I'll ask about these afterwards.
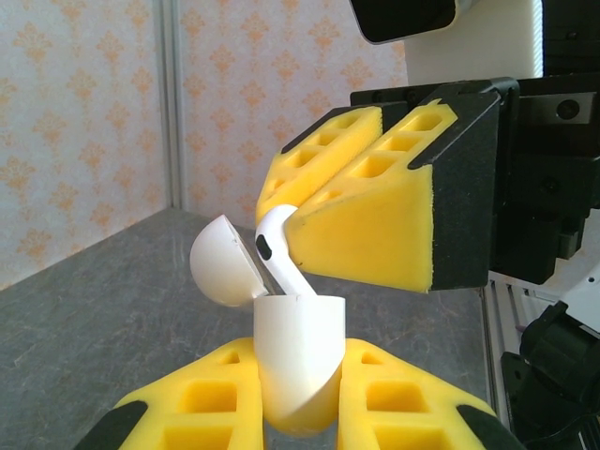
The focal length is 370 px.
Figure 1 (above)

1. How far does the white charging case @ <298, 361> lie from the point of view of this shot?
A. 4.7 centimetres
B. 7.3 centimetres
B
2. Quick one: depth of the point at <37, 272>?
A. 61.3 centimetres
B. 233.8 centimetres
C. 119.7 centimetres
A
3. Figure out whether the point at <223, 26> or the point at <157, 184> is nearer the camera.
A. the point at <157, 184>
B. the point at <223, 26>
B
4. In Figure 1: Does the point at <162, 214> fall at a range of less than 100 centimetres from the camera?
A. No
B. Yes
B
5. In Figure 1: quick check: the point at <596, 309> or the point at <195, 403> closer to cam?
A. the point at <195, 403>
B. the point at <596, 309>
A
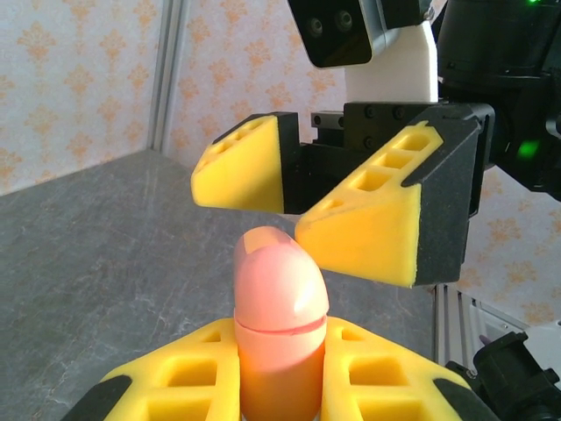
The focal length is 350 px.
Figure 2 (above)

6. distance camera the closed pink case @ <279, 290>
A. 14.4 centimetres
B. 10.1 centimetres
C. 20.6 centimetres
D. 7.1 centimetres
D
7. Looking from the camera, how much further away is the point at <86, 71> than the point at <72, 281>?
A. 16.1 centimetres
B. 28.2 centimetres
A
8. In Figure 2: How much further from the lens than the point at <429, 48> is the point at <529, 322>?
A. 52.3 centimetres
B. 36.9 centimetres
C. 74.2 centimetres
A
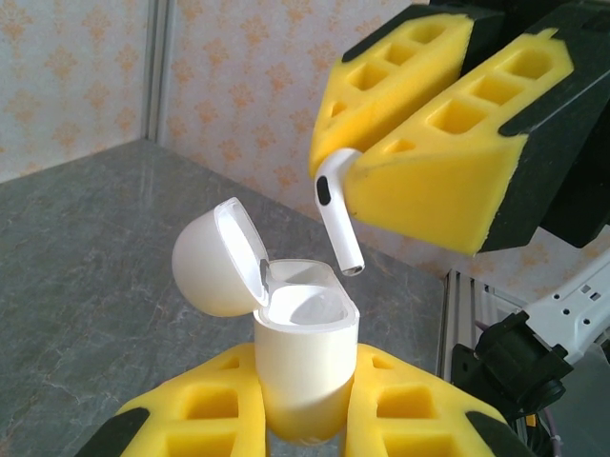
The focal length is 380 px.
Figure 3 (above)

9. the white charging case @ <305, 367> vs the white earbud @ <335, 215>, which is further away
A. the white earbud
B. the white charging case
A
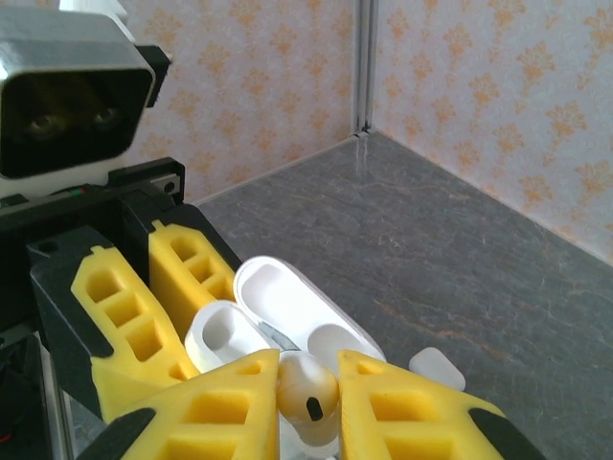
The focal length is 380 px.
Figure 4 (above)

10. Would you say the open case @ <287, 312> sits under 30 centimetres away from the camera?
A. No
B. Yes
B
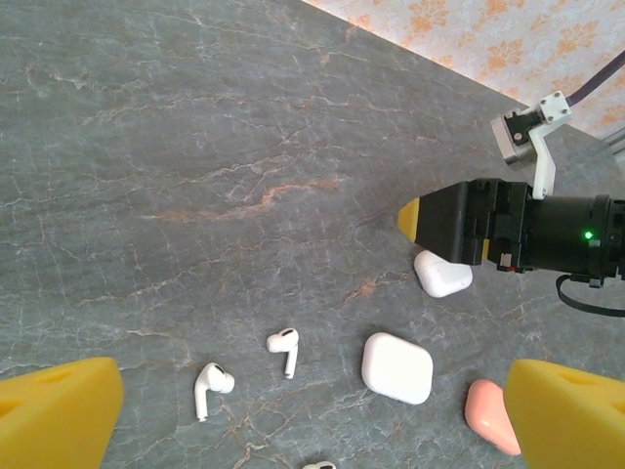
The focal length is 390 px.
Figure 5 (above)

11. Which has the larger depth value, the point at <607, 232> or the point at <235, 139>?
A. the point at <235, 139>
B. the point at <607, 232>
A
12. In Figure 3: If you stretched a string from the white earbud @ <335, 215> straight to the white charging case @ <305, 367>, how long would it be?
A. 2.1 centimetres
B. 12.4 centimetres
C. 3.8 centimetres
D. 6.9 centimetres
C
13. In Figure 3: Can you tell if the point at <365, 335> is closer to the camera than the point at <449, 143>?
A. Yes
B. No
B
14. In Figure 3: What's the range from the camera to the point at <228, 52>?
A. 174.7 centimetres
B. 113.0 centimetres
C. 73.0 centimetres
C
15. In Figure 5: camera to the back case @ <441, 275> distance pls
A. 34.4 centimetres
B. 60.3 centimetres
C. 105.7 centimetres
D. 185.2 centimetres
A
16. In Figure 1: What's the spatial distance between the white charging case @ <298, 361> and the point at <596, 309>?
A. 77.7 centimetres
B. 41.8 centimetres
B
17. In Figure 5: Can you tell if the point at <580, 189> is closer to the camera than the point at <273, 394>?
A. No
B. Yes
A
